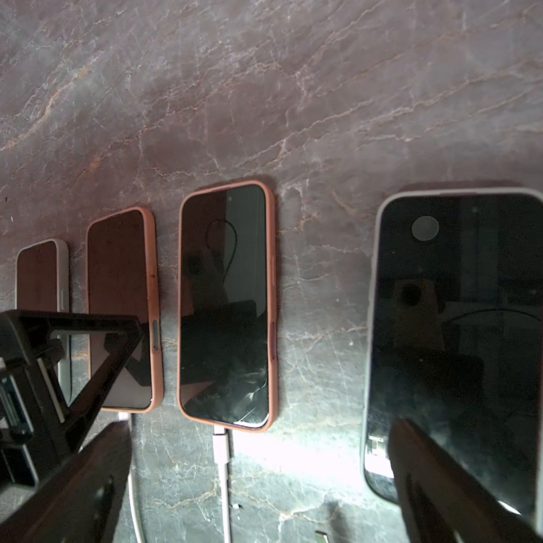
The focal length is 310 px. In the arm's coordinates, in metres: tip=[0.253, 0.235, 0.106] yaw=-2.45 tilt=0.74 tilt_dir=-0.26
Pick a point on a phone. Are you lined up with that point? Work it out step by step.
Phone: pixel (226, 347)
Going straight down, the gripper lands at: (332, 378)
Gap right in the image: about -0.070 m
Gap up in the image: about 0.013 m
Image right, in the arm's axes = (cos(yaw), sin(yaw)) = (cos(-2.45), sin(-2.45)) = (-0.770, -0.638)
Image up, in the arm's axes = (-sin(yaw), cos(yaw)) = (0.638, -0.770)
Move = gap right * image right + gap up * image up = -0.070 * (-0.770, -0.638) + 0.013 * (0.638, -0.770) = (0.062, 0.035) m
Goal = tip + move = (0.253, 0.235) + (0.062, 0.035) = (0.315, 0.270) m
Length of the move = sqrt(0.062^2 + 0.035^2) = 0.071 m
Lined up (within 0.02 m)? 0.071 >= 0.02, so no
